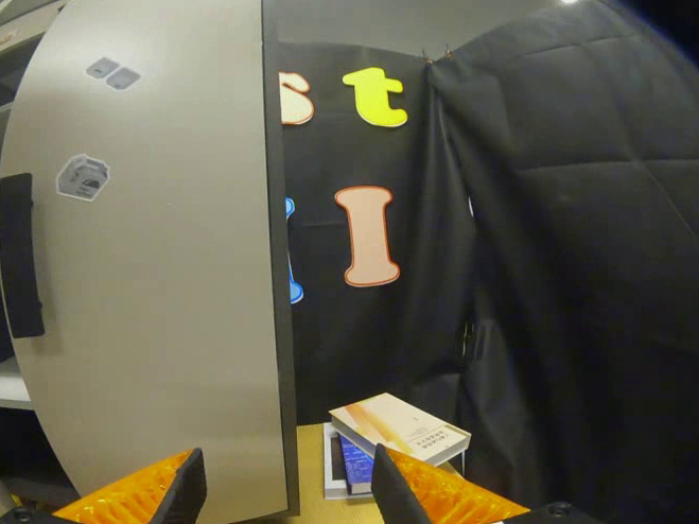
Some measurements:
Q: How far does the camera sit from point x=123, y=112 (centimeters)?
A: Looks like 20.6cm.
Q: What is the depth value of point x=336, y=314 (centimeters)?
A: Looks like 84.0cm.
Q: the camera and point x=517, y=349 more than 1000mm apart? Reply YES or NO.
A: NO
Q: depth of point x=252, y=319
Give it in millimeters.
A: The depth is 272mm.
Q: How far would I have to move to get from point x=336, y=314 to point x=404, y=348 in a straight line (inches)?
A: Close to 9.6in.
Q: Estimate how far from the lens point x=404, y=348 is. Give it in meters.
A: Estimated at 0.925m.
